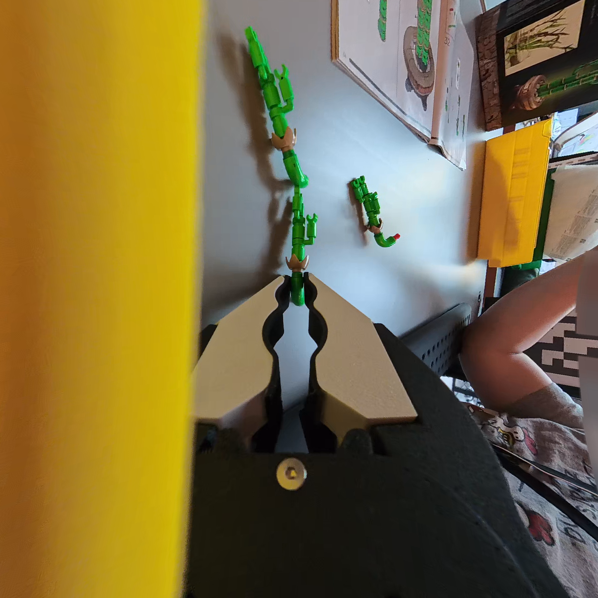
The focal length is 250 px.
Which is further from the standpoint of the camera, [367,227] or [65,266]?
[367,227]

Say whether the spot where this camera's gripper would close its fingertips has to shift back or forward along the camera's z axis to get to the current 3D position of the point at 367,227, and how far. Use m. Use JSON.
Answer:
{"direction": "forward", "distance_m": 0.069}

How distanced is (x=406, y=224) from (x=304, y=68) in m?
0.190

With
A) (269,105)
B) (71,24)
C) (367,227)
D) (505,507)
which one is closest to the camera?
(71,24)

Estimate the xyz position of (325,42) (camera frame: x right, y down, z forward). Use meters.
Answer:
(0.016, -0.161, 0.158)

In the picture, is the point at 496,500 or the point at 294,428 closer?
the point at 496,500

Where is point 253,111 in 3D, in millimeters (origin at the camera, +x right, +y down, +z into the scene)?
(-23, -95, 127)

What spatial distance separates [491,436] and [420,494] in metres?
0.484

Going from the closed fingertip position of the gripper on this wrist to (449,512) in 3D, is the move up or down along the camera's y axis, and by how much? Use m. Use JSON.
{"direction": "down", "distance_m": 0.053}

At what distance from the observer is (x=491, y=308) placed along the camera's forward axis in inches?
19.50

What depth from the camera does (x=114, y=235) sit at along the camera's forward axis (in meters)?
0.029

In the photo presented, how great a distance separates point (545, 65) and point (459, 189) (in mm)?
229

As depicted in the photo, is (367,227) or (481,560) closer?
(481,560)

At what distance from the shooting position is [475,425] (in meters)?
0.062

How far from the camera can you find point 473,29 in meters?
0.390

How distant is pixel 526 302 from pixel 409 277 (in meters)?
0.301

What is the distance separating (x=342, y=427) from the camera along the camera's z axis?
0.070m

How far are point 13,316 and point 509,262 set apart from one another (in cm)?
76.4

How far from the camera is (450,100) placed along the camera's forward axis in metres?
0.347

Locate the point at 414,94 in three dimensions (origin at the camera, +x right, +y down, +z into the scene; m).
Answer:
(0.118, -0.208, 0.255)

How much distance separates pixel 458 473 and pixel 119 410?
65mm

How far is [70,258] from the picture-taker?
1.06 inches

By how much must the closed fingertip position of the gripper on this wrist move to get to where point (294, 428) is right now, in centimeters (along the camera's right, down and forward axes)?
(-0.2, 9.4, 0.3)

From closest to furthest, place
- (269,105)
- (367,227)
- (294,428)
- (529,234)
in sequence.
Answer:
(269,105)
(294,428)
(367,227)
(529,234)

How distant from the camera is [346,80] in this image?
0.178 metres

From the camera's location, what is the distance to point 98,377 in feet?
0.093

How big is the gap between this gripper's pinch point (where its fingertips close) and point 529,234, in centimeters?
64.7
